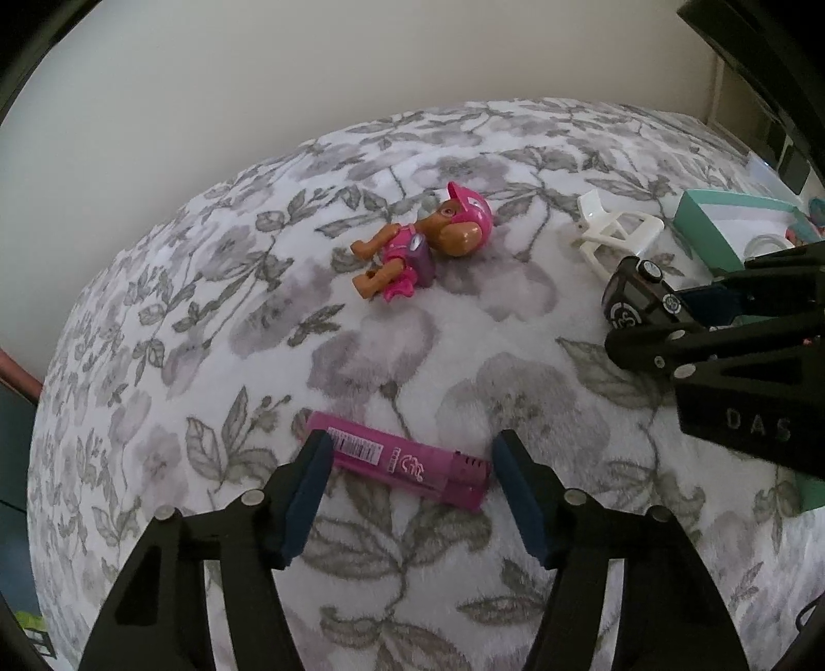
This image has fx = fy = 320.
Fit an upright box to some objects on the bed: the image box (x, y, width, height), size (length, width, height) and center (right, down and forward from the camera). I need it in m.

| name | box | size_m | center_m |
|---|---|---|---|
| pink toy figure | [351, 182, 142, 120] | [0.079, 0.036, 0.033] | [0.005, -0.046, 0.161] |

